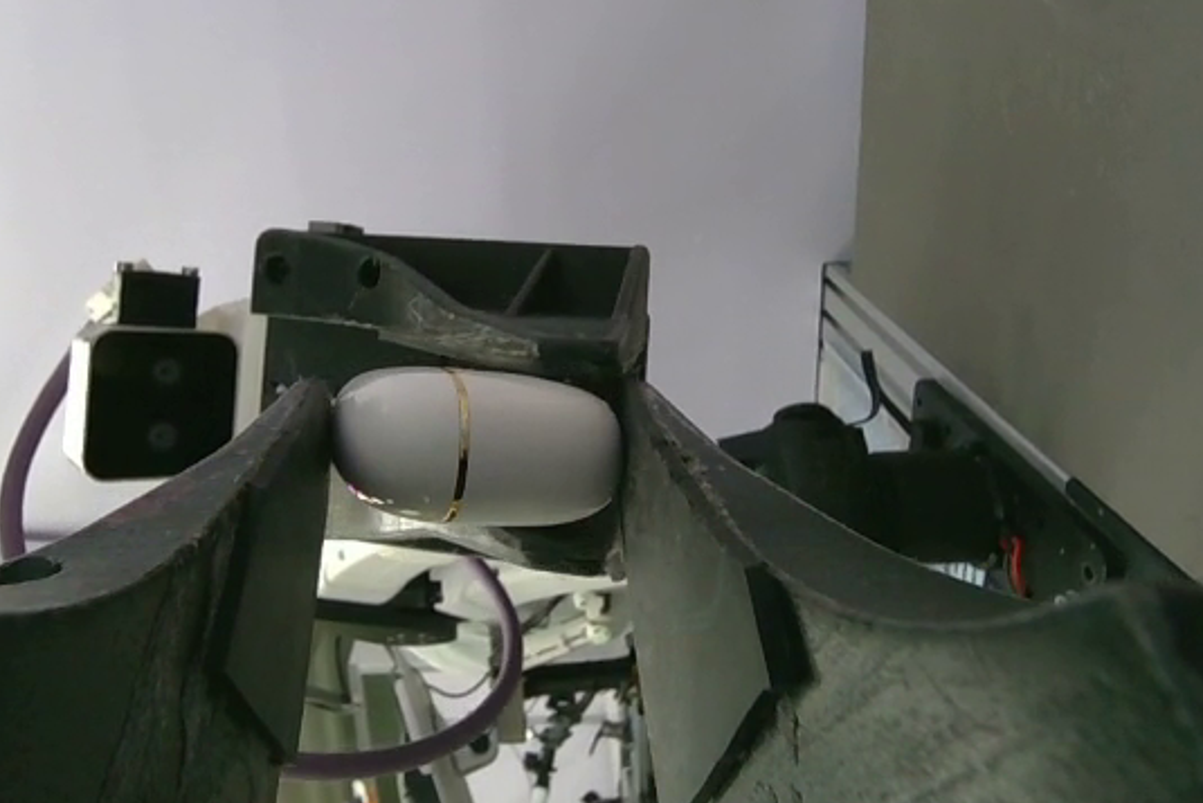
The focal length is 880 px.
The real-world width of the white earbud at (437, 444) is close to 2 cm.
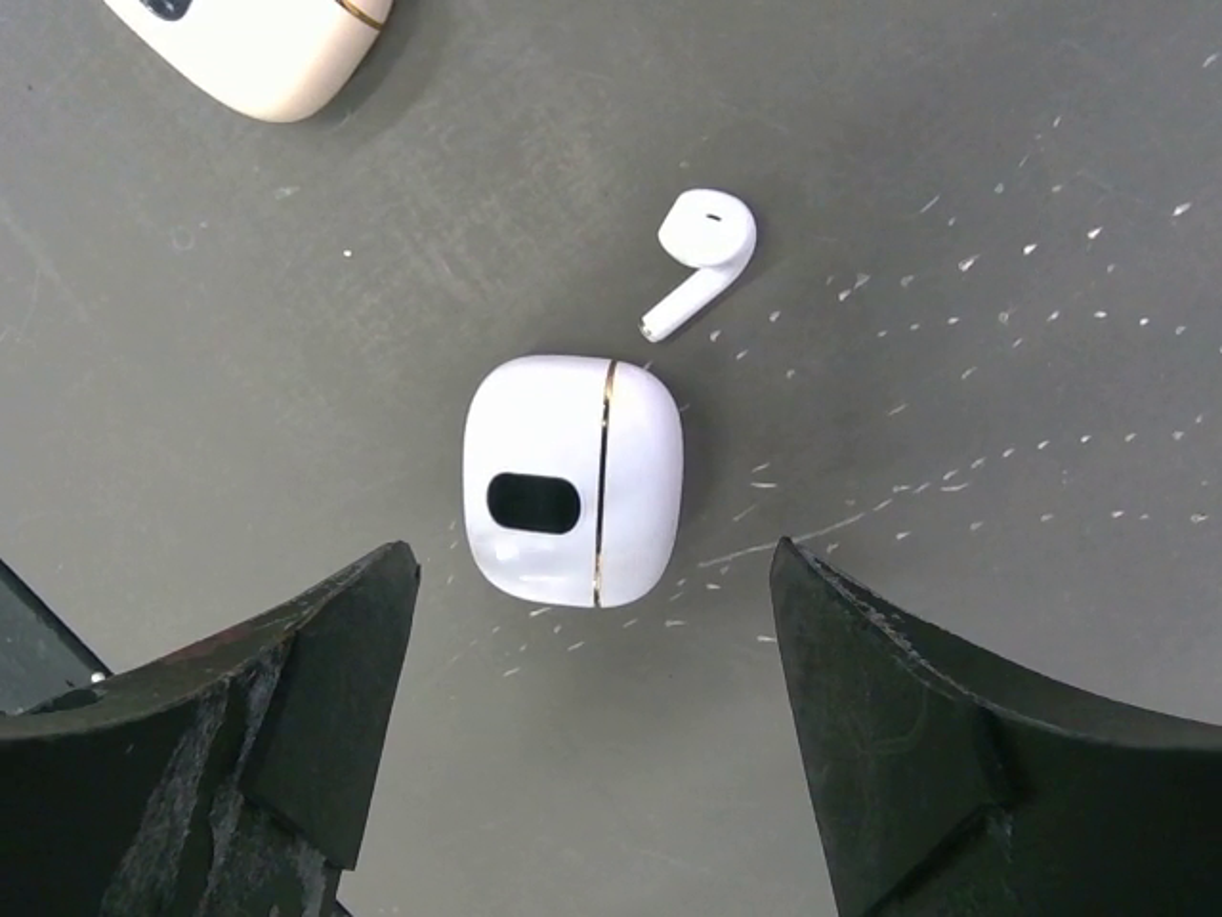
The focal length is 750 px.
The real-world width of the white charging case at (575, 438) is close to 4 cm.
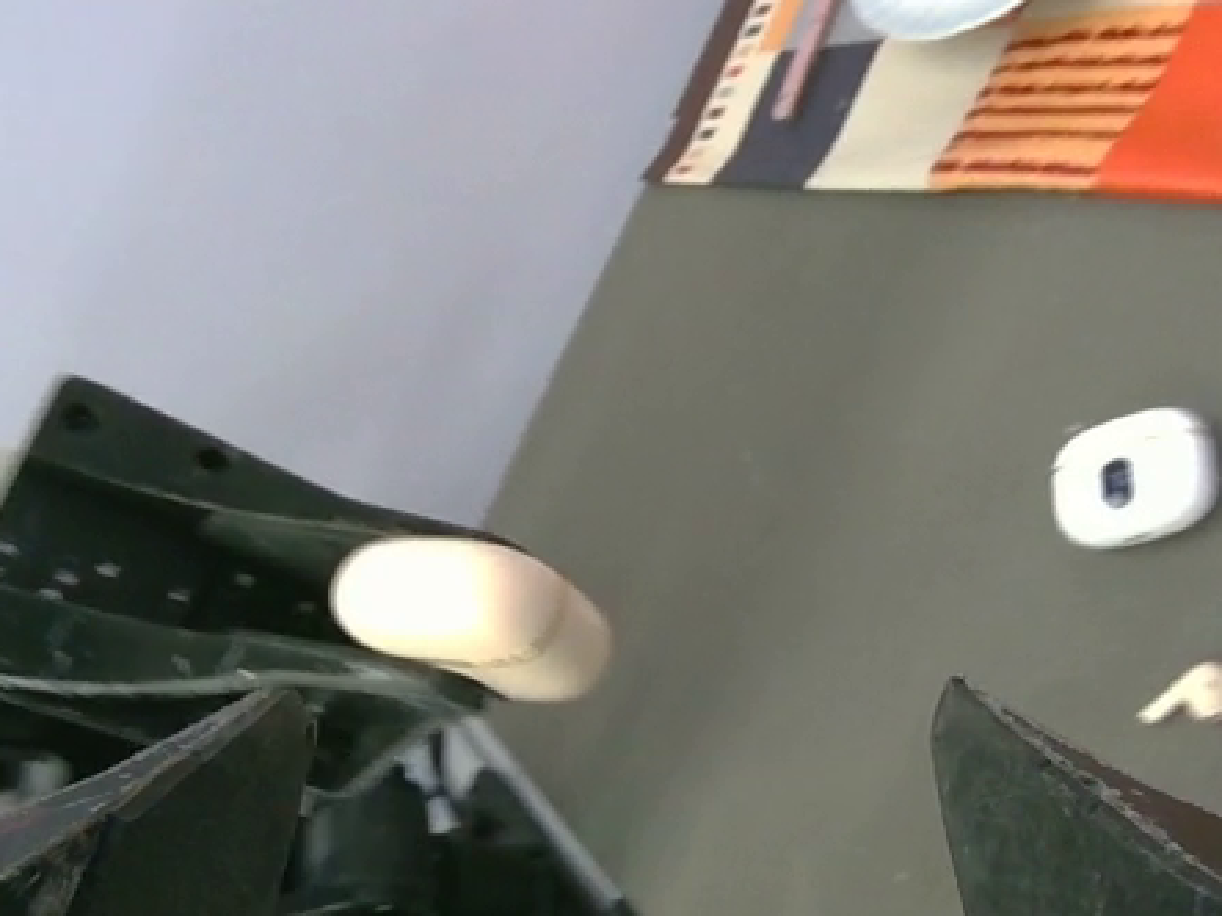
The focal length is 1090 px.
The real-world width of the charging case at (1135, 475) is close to 5 cm.
